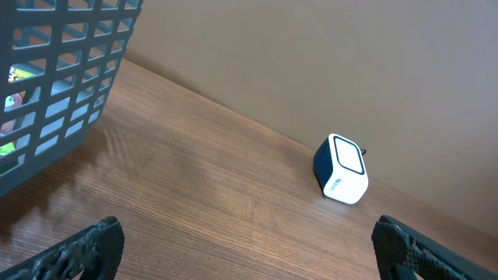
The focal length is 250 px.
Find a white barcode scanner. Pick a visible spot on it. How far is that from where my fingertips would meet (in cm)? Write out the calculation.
Where the fingertips would meet: pixel (247, 229), depth ≈ 9.5 cm
White barcode scanner: pixel (339, 169), depth ≈ 48.0 cm
Ahead = object depth − fingertip depth = 48.0 − 9.5 = 38.5 cm
Right of the fingertips ≈ 17.1 cm
Down from the fingertips ≈ 2.2 cm
Straight-line distance = √(ahead² + right² + down²) = √(38.5² + 17.1² + 2.2²) = 42.2 cm
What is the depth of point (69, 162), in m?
0.29
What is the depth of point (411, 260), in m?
0.07
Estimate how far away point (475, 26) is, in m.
0.50
